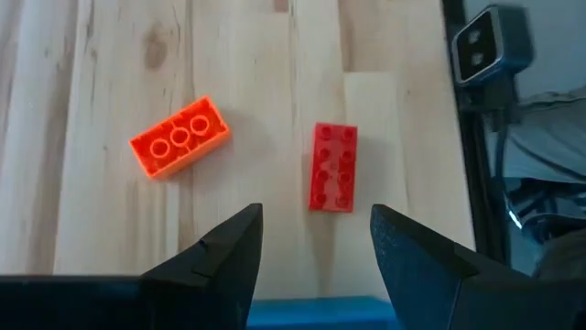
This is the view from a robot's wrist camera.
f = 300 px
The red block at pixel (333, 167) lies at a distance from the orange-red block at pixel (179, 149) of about 112 millimetres.
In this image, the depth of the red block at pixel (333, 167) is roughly 213 millimetres.
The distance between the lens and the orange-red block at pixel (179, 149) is 213 millimetres.
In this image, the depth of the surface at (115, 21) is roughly 245 millimetres.
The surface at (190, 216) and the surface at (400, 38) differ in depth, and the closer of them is the surface at (190, 216).
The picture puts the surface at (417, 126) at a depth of 243 millimetres.
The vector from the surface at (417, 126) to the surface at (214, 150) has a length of 164 millimetres.
